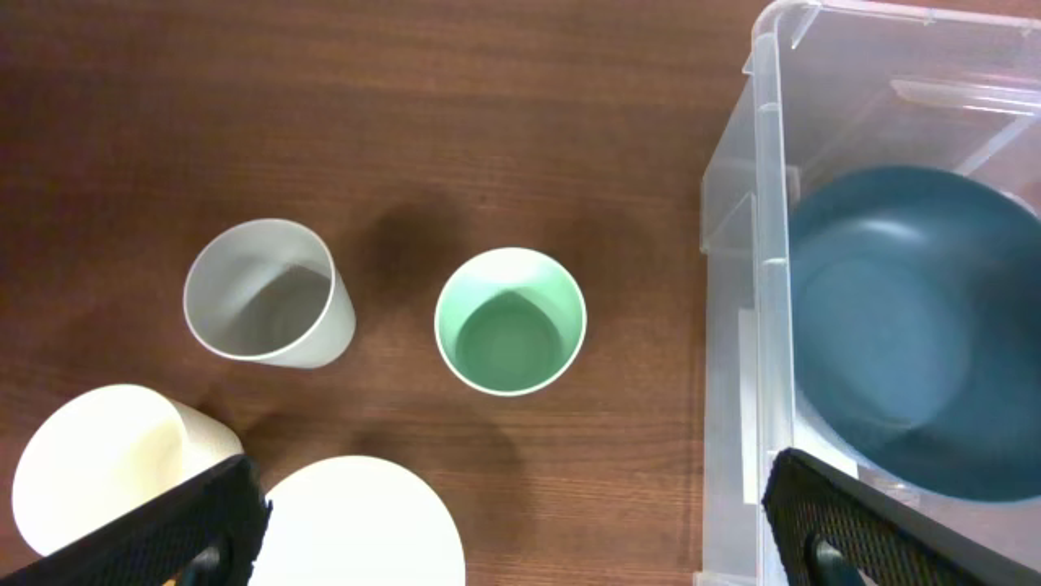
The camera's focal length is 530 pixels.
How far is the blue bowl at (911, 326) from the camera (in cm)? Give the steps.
Physical size ≈ 19.7 cm
Edges: (914, 166), (914, 484)
Size in pixels = 484 − 166 = 318 px
Depth = focal length × physical size / size in pixels = 530 × 19.7 / 318 = 32.8 cm
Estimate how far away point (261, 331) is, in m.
0.33
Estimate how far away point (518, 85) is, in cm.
42.1
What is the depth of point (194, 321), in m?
0.26
